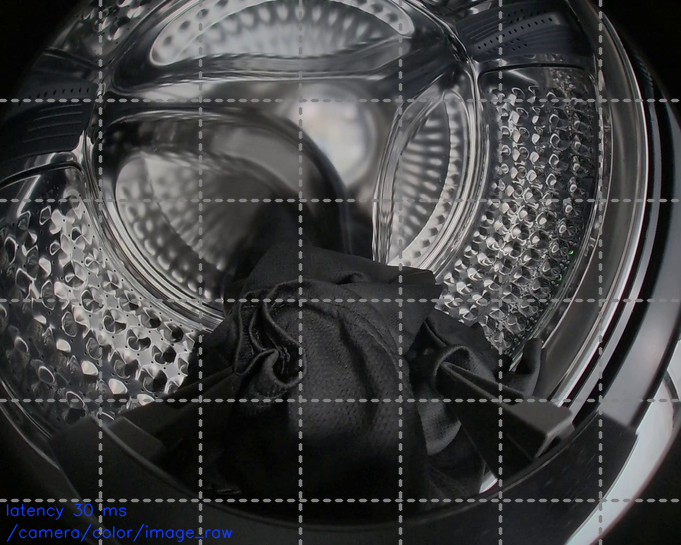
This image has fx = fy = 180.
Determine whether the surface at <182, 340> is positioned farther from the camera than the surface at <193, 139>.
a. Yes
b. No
a.

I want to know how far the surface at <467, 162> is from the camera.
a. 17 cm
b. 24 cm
b.

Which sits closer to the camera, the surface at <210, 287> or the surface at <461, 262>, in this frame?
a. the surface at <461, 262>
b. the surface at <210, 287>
b.

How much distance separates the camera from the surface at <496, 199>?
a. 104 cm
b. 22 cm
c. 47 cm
b.

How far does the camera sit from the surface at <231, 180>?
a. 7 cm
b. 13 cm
b.

